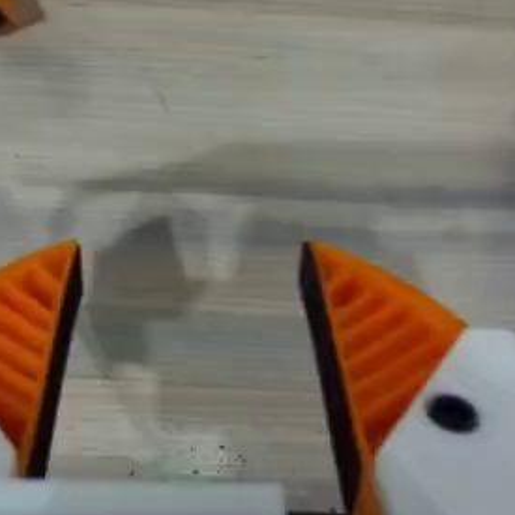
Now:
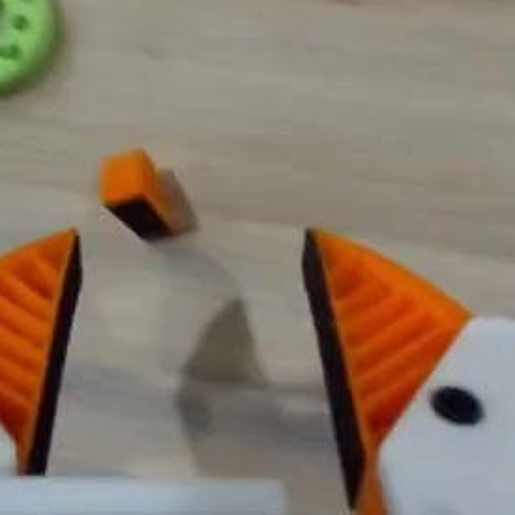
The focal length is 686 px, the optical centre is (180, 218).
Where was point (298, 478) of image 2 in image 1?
[188, 277]
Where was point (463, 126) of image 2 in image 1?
out of view
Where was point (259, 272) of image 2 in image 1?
[124, 63]
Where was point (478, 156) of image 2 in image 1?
out of view
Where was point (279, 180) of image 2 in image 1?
out of view
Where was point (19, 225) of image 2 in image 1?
out of view
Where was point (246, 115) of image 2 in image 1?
out of view
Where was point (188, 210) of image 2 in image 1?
out of view
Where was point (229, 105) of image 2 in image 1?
out of view
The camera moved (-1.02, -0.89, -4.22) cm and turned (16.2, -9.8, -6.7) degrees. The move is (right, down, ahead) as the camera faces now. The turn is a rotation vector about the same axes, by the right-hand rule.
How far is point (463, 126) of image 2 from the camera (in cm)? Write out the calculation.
In image 1: out of view, so can't triangulate
Depth by eye ≈ 39.0 cm
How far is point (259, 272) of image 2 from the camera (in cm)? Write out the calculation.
In image 1: (124, 63)
Lens distortion: small
Corrected for the turn = (124, 63) rotated by (-16.2, 9.8, 6.7) degrees = (249, 261)
Disparity in y = 261 − 272 = -11 px
Pixels from centre = 261 − 218 = 43 px
Depth = (focal length × move down − pixels from centre × move ahead) ÷ disparity = (686 × (-0.89) − 43 × (-4.22)) ÷ (-11) = (-610.54 − (-181.46)) ÷ (-11) = -429.08 ÷ (-11) = 39.0 cm
